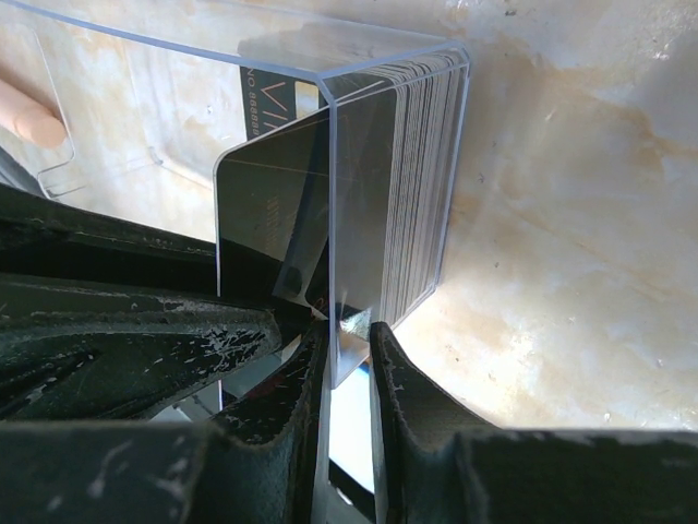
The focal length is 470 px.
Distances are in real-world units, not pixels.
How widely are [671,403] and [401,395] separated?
0.104 meters

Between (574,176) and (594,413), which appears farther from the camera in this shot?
(594,413)

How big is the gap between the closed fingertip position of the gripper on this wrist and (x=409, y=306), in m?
0.028

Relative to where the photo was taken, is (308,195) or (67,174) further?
(67,174)

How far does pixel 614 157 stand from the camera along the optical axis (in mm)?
120

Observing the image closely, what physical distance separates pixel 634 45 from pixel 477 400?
0.459 feet

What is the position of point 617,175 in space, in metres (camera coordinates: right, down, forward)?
(0.071, -0.023, 0.121)

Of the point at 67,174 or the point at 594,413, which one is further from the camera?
the point at 67,174

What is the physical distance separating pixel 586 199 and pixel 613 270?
0.022 metres

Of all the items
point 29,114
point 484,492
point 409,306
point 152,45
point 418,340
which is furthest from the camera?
point 29,114

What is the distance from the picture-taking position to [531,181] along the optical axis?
0.455 feet

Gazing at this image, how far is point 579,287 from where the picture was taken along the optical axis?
5.60 inches

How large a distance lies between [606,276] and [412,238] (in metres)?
0.058

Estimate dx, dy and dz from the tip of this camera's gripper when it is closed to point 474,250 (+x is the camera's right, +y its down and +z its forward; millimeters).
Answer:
(43, -25, 14)

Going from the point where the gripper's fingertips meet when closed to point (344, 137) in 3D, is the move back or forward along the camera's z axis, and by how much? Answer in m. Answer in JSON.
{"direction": "back", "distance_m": 0.045}

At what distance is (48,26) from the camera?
31.9cm

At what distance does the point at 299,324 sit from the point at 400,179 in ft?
0.177

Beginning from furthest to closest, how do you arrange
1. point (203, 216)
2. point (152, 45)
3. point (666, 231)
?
point (203, 216), point (152, 45), point (666, 231)

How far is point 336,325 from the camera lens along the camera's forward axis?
13.3cm

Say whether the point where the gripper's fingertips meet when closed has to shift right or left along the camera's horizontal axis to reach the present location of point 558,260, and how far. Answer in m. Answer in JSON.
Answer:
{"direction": "right", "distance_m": 0.064}

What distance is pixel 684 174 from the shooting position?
111 millimetres

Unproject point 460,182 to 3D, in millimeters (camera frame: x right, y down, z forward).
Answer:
(37, -26, 155)

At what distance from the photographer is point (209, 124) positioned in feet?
0.785

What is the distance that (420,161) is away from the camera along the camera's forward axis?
13.1cm

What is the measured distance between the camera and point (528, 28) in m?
0.121

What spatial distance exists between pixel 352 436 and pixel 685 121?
232 mm

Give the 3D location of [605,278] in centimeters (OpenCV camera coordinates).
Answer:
(7.6, 0.5, 13.6)
